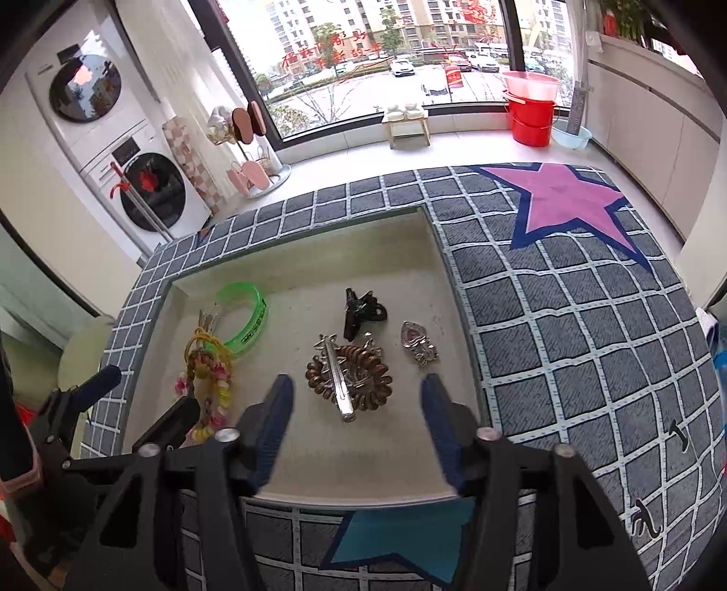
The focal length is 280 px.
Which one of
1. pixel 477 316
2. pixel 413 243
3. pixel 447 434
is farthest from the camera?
pixel 413 243

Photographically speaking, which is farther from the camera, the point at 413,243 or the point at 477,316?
the point at 413,243

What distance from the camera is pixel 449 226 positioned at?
0.244 metres

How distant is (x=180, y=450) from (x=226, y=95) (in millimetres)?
2008

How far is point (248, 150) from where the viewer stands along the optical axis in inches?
59.75

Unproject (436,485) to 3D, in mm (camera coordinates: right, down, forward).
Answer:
(46, 100, 133)

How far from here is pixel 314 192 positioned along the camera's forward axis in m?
0.341

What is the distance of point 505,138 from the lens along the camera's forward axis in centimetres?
133.1

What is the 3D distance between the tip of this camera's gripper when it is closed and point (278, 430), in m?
0.049

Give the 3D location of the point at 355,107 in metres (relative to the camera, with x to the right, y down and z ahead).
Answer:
(-0.002, -1.363, 1.516)

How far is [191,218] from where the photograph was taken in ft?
4.877

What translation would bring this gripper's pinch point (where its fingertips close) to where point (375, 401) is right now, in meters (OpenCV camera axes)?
(0.011, 0.017, 0.031)

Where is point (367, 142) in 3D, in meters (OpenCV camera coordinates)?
(0.077, -1.133, 1.640)

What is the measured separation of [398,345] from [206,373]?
0.155m

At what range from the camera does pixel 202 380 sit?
0.216 m

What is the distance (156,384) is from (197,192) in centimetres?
178.3

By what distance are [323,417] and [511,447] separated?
0.131m

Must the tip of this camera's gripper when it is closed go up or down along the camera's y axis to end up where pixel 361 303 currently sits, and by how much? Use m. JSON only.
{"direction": "up", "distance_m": 0.042}

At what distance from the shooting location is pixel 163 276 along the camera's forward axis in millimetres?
360

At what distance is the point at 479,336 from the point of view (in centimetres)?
17.9

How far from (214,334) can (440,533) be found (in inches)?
9.77

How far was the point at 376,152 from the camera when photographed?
1.552 meters

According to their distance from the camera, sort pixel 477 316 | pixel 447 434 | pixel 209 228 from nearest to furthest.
pixel 447 434
pixel 477 316
pixel 209 228

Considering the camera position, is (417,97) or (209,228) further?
(417,97)

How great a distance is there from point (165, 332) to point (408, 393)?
26.4 centimetres

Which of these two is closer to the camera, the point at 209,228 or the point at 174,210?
the point at 209,228

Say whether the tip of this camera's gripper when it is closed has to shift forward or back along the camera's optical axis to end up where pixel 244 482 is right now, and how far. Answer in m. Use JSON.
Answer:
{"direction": "back", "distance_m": 0.067}
